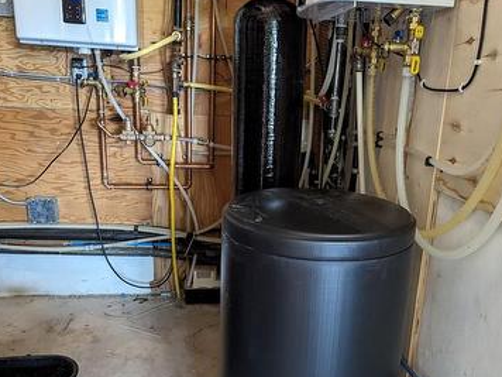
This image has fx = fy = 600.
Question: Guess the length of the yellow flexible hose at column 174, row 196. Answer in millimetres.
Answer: My estimate is 913 millimetres.

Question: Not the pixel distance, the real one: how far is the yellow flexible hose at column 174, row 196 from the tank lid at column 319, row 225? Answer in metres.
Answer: About 1.521 metres.

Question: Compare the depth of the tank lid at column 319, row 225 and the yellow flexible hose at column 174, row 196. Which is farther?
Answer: The yellow flexible hose, I'd say.

